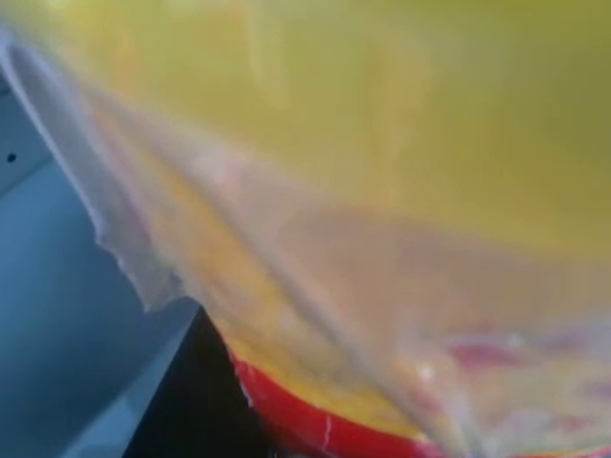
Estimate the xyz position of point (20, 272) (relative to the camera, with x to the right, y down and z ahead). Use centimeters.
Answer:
(-15.8, 2.4, 33.1)

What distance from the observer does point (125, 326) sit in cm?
30.8

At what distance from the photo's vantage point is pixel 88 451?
27.1 cm

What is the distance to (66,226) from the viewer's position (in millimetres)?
348

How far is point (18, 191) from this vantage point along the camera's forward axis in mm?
365

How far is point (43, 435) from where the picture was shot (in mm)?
276

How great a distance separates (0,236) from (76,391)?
11.5 centimetres

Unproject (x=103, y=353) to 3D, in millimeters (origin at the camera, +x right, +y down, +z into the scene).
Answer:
(-102, 63, 300)

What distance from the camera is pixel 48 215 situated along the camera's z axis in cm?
35.3

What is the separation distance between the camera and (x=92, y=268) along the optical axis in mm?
331

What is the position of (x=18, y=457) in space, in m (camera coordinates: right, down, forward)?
(-0.131, 0.105, 0.271)

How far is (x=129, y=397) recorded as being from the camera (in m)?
0.286

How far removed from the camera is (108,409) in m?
0.282
